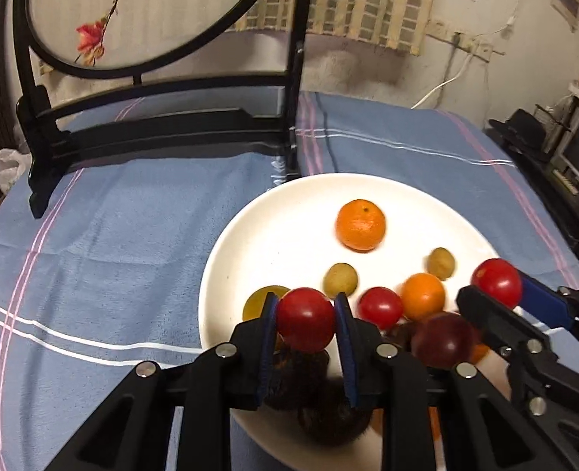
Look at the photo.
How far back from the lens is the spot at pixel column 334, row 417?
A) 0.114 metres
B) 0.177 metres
A
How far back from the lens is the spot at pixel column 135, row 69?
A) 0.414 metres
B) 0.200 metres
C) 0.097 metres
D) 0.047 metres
B
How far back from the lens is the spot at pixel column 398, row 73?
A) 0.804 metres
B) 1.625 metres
A
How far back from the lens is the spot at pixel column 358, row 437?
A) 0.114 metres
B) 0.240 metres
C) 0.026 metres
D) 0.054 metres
A
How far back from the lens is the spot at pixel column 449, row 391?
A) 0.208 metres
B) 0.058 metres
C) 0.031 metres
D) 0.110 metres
B
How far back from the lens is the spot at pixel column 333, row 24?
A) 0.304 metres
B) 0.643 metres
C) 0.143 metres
B
